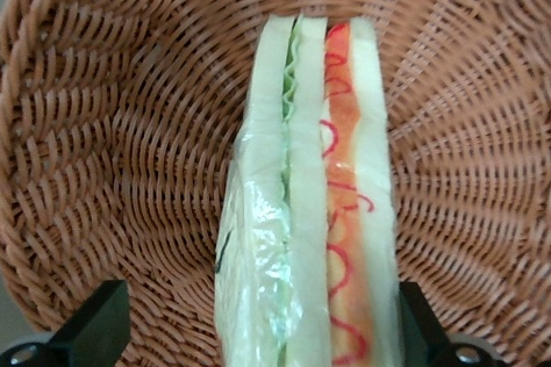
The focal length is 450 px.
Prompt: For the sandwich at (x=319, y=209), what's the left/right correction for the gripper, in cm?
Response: right: 1.8 cm

